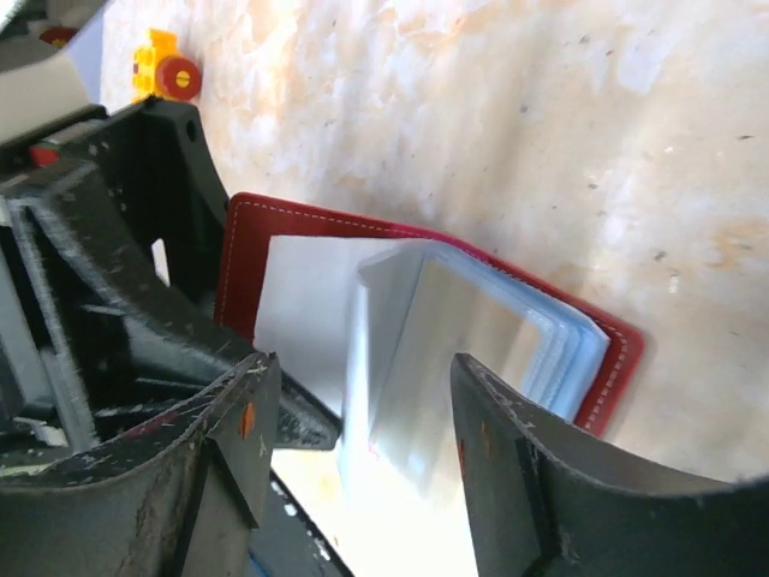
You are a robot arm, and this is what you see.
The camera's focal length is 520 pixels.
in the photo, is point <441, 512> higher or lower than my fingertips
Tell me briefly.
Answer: Point <441, 512> is lower in the photo.
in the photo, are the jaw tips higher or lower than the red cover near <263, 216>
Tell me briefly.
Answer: The jaw tips are lower in the photo.
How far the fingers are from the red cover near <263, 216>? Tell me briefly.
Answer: From the fingertips, the distance to the red cover near <263, 216> comes to 7.0 cm.
